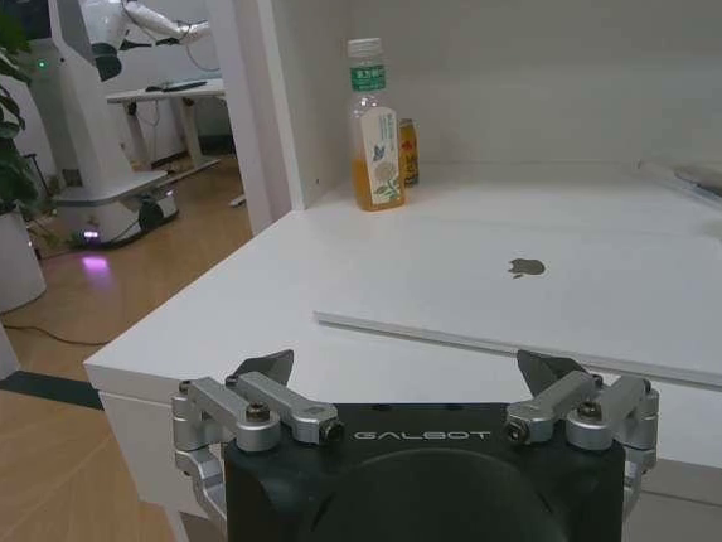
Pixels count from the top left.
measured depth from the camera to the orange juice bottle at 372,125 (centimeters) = 59
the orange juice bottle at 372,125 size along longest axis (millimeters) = 201
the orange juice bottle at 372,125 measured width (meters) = 0.06
